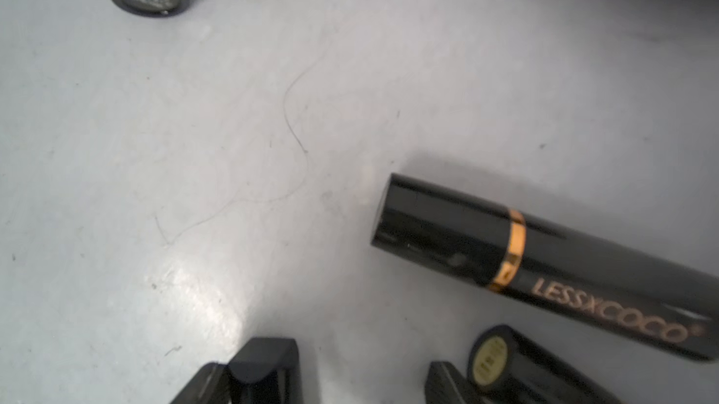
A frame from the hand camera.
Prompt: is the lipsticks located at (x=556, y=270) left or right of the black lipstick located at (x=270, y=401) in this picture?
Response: right

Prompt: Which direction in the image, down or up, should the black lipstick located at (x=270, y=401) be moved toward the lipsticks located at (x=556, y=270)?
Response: up

